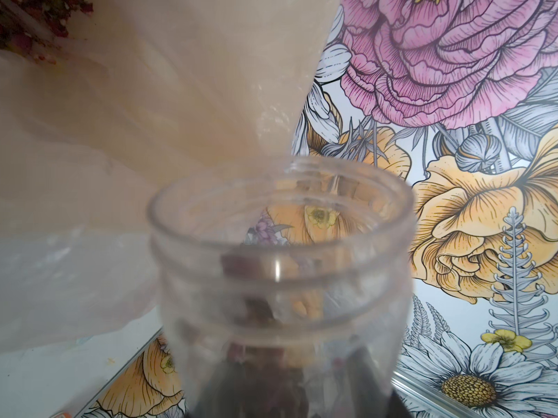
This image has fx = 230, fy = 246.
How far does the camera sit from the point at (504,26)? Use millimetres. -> 254
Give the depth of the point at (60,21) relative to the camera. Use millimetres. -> 212
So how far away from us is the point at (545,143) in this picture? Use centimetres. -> 27.5
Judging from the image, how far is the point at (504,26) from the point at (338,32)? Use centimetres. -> 19.4
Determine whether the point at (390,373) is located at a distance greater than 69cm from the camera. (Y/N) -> N
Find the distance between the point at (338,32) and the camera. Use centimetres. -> 34.2
